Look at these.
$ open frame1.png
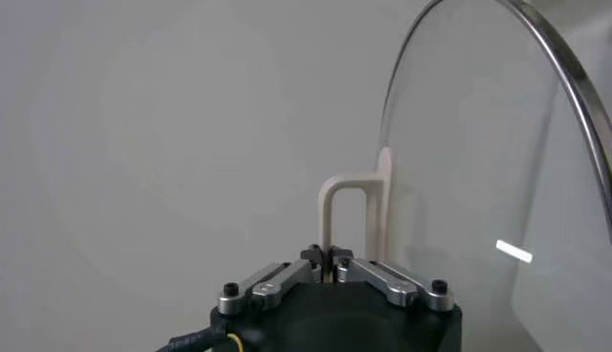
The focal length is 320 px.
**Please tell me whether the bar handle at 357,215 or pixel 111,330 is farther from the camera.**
Pixel 111,330

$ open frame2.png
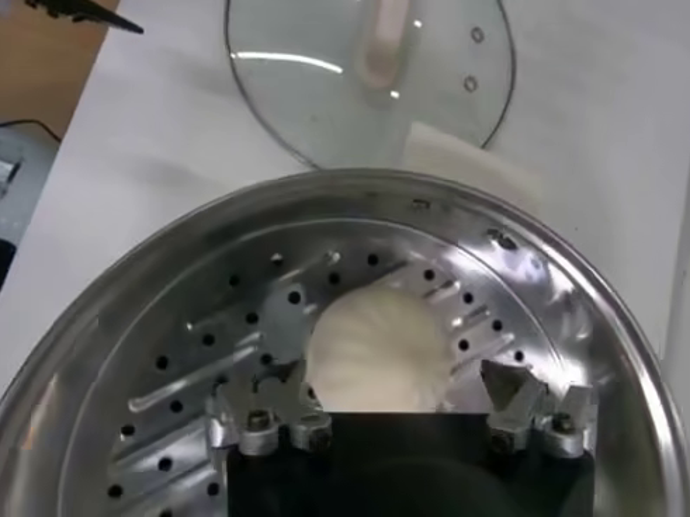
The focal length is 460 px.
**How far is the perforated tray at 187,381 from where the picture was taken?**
About 26.0cm

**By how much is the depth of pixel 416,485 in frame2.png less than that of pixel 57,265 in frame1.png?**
56.3cm

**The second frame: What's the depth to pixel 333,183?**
About 22.9cm

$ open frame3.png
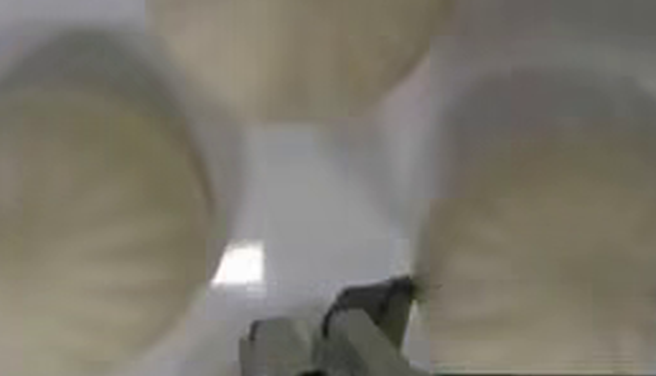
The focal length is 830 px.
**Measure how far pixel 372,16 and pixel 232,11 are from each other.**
About 3.6cm

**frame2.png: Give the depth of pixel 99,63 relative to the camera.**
About 39.7cm

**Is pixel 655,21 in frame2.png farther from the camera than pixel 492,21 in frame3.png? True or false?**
True

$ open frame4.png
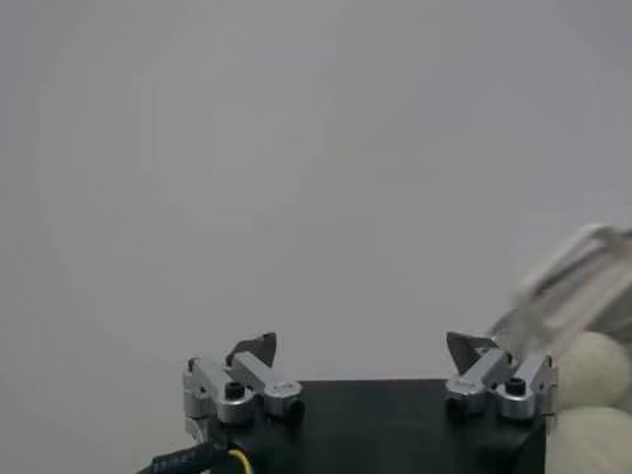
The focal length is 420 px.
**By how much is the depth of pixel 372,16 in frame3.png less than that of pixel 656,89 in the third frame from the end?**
26.8cm

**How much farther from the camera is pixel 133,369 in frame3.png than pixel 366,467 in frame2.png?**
13.9cm

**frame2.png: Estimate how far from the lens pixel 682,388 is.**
About 42.4cm

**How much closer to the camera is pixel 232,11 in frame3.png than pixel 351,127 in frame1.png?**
32.5cm

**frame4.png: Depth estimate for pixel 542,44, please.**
About 63.5cm

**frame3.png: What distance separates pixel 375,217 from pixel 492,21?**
About 6.7cm

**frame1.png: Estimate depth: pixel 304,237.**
About 60.5cm

